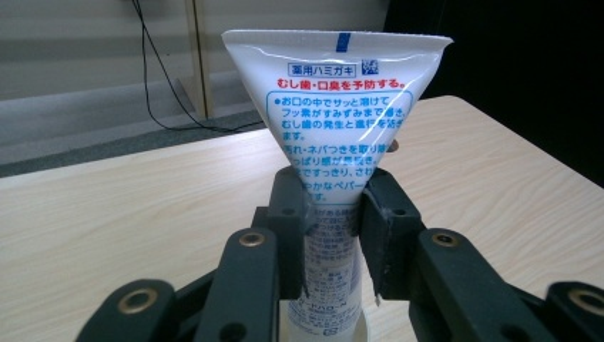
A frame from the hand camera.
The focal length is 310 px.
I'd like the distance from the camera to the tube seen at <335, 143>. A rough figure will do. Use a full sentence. In camera coordinates, the tube seen at <335, 143> has a depth of 9 cm.
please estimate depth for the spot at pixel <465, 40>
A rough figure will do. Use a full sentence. The distance between the camera and the spot at pixel <465, 40> comes out to 122 cm.
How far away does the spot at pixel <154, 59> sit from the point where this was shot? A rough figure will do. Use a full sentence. Looking through the camera, the spot at pixel <154, 59> is about 122 cm away.
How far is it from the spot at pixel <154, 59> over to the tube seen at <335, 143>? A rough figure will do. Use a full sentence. In the real scene, the spot at pixel <154, 59> and the tube seen at <335, 143> are separated by 136 cm, point to point.
